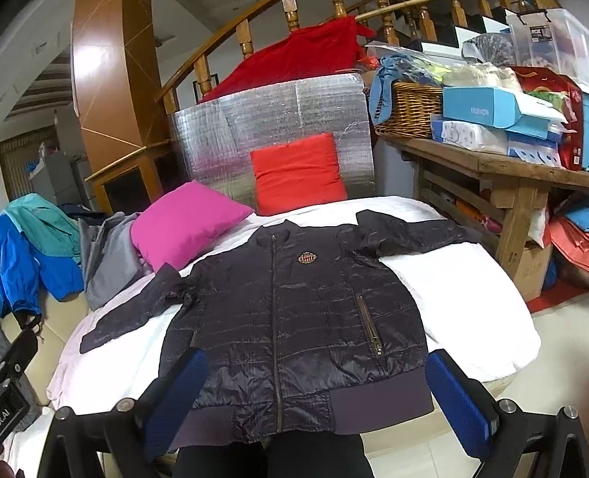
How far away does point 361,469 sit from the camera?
9.76 inches

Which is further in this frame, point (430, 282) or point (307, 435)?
point (430, 282)

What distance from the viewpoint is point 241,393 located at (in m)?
0.352

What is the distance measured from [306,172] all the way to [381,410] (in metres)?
1.032

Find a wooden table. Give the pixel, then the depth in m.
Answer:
[514, 177], 0.530 m

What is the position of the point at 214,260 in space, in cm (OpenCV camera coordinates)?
(-24.1, 5.9, 76.0)

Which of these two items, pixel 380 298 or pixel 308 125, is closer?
pixel 380 298

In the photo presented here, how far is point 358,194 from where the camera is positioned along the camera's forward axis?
134.6cm

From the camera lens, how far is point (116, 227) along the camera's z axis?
912 millimetres

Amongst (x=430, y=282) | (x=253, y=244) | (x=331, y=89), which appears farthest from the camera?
(x=331, y=89)

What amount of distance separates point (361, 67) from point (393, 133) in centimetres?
32.7

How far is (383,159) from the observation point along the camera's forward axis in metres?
1.294

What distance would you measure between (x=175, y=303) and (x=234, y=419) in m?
0.378

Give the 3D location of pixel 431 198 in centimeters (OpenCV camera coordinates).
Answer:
(72.1, -23.5, 124.8)

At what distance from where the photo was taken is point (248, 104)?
116.9cm

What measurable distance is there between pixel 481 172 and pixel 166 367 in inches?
32.18

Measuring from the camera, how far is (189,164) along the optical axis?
1301 millimetres

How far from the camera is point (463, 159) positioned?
0.561 m
